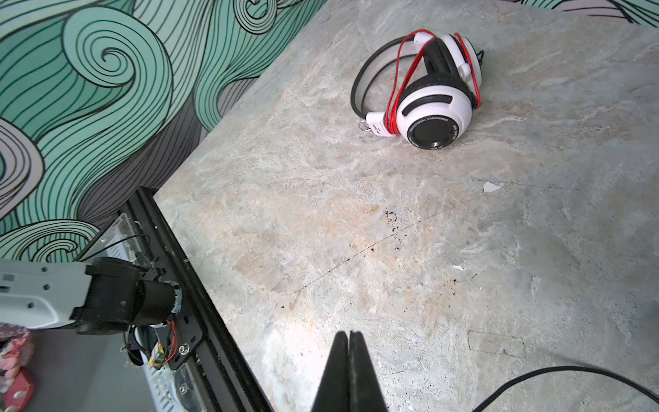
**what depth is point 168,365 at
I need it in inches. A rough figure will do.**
Depth: 16 in.

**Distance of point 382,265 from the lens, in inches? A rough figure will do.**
13 in or so.

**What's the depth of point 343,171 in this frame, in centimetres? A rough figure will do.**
I'd say 42 cm.

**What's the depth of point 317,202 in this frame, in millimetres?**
Maybe 422 mm.

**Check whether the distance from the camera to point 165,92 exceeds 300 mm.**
Yes

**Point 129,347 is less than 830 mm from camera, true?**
Yes

